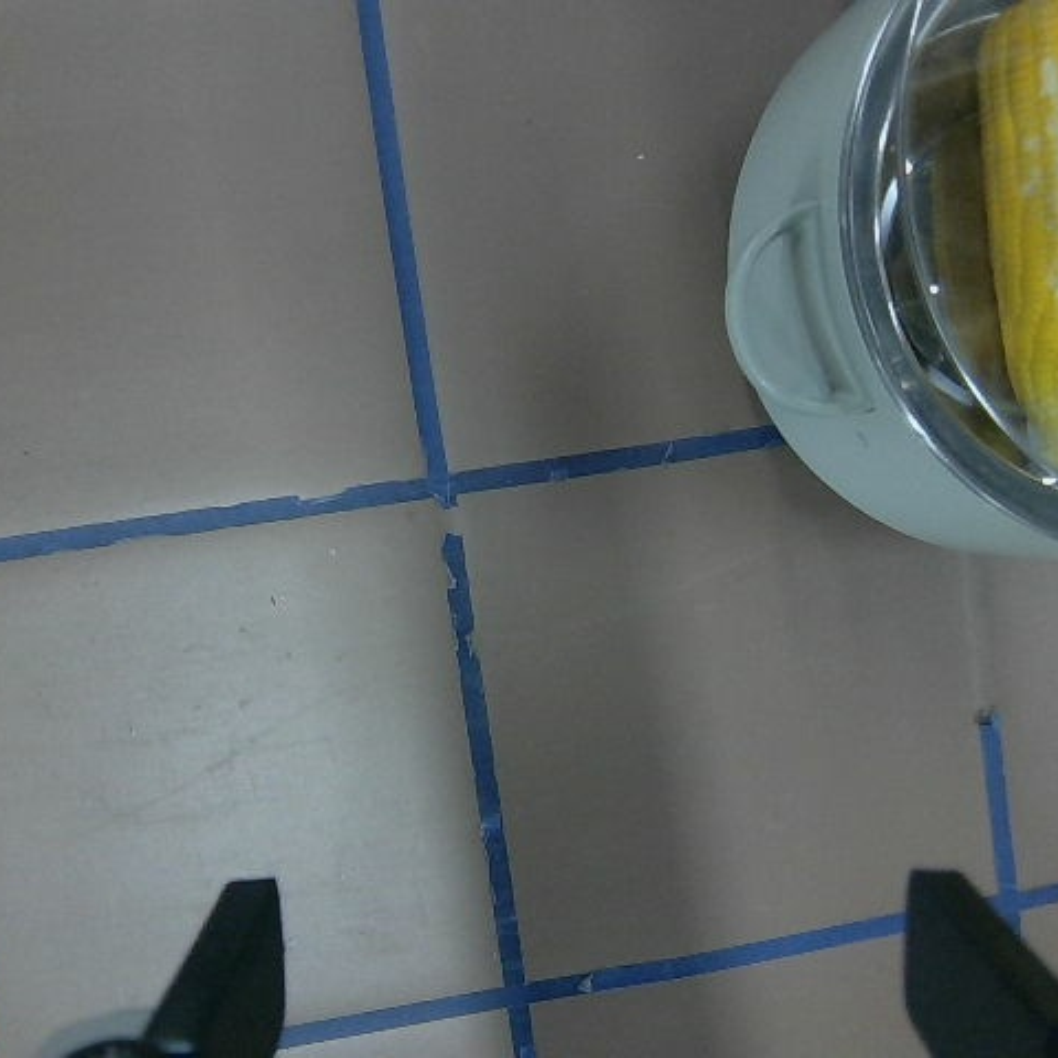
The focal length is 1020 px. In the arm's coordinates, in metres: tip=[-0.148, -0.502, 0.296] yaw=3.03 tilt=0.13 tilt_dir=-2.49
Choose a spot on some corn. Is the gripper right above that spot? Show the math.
Corn: at (1056, 60)
Going straight down, the gripper lands at: (478, 646)
Error right in the picture: about 0.207 m
Error up in the picture: about 0.219 m
Picture right, in the arm's axes = (cos(yaw), sin(yaw)) = (cos(3.03), sin(3.03)) = (-0.994, 0.111)
Picture up, in the arm's axes = (-sin(yaw), cos(yaw)) = (-0.111, -0.994)
Move = error right * picture right + error up * picture up = 0.207 * (-0.994, 0.111) + 0.219 * (-0.111, -0.994) = (-0.230, -0.195) m
New position = tip + move = (-0.148, -0.502) + (-0.230, -0.195) = (-0.378, -0.697) m
Distance to move = sqrt((-0.230)^2 + (-0.195)^2) = 0.302 m
Lined up (within 0.02 m)? 0.302 >= 0.02, so no
